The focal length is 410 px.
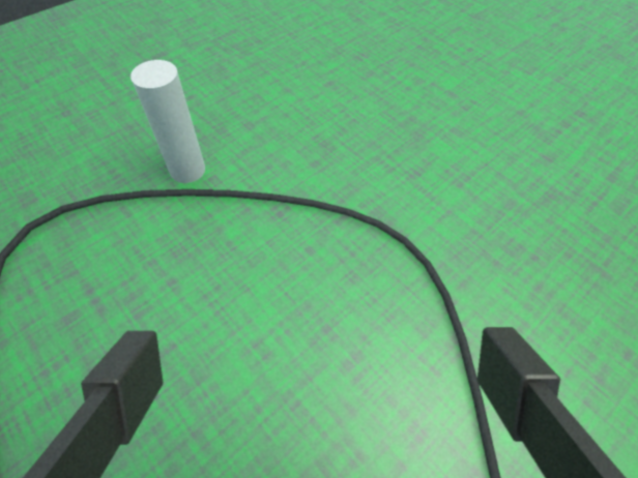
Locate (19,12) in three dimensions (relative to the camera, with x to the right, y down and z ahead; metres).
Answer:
(-1.312, -0.990, 1.781)

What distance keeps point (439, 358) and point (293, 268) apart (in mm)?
98

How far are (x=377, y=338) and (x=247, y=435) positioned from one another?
84 mm

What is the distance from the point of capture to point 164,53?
369 millimetres

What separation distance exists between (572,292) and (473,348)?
0.08 meters

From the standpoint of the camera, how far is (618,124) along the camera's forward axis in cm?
33.4

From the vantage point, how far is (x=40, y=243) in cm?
25.8

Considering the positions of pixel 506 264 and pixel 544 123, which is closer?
pixel 506 264

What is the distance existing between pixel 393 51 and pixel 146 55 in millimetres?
224

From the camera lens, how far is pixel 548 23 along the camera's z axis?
413 mm

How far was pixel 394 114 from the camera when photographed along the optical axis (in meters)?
0.33

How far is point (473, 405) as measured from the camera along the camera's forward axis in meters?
0.21

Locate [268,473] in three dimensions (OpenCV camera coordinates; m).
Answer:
(-0.024, 0.111, 0.194)

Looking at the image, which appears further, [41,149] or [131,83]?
[131,83]

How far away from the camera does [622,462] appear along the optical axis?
0.20 meters

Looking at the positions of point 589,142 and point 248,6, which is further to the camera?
point 248,6

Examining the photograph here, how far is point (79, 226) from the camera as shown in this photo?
26.6 centimetres
